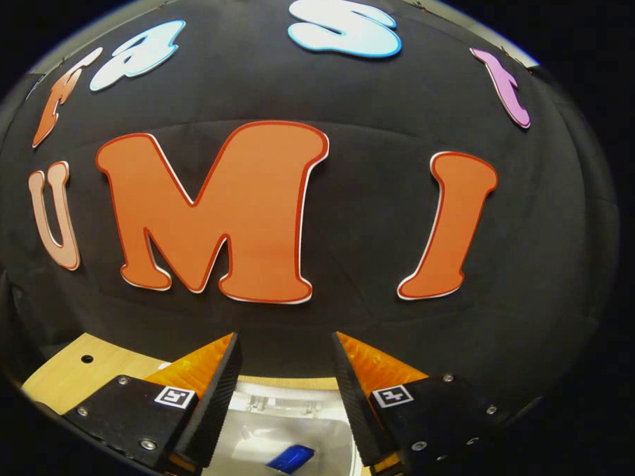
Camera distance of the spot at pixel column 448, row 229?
About 32.2 centimeters.
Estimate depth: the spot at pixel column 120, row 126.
About 19.7 centimeters.
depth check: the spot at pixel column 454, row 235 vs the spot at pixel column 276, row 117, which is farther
The spot at pixel column 454, row 235.
